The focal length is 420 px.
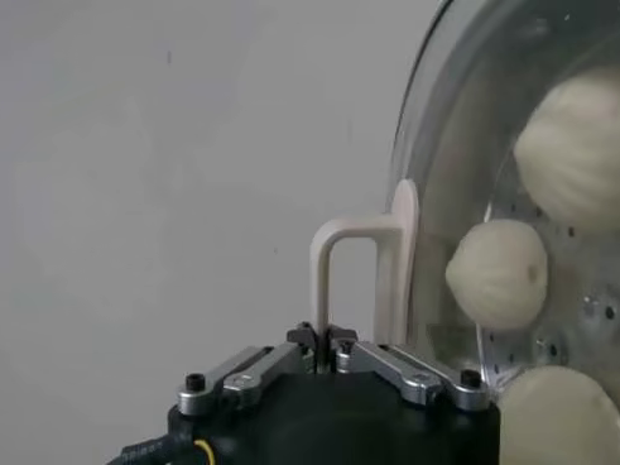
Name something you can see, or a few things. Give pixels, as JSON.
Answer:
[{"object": "glass", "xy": [459, 152]}, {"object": "handle", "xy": [326, 271]}]

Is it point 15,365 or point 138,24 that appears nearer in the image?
point 138,24

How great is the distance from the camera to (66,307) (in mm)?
551

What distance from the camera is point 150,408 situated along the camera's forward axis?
1.947ft

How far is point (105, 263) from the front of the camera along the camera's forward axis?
0.537m

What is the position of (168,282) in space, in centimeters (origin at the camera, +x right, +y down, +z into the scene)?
(-18.8, 6.6, 54.6)

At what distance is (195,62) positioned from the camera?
0.480 meters

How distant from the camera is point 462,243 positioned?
29.5cm

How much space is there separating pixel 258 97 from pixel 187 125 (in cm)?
9.2

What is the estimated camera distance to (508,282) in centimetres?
26.3

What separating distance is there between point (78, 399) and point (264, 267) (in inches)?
13.43

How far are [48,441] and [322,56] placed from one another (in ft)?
2.189

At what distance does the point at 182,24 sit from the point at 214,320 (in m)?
0.369

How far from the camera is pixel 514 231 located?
274 mm

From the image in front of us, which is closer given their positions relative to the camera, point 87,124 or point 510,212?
point 510,212

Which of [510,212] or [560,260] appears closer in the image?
[560,260]

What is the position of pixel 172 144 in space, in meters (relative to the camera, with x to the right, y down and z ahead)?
(-0.168, -0.107, 0.502)

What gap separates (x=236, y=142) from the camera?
1.655 ft
